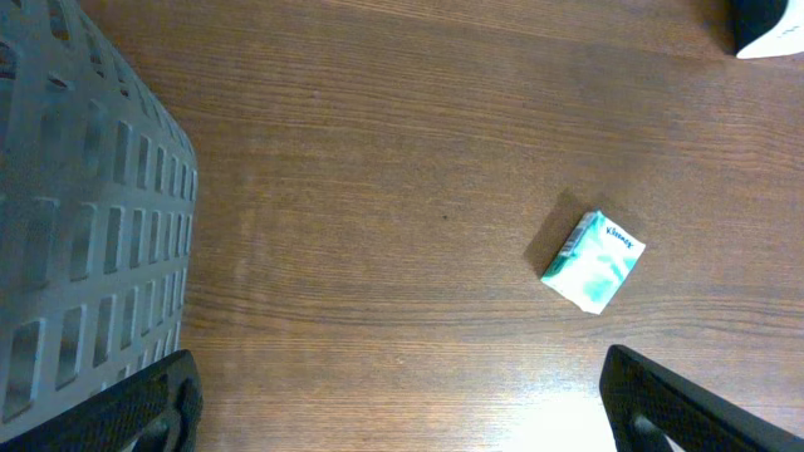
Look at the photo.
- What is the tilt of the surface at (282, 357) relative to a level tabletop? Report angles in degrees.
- 0°.
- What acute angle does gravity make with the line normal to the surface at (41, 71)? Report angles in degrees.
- 83°.
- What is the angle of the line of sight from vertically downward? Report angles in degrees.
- 8°.
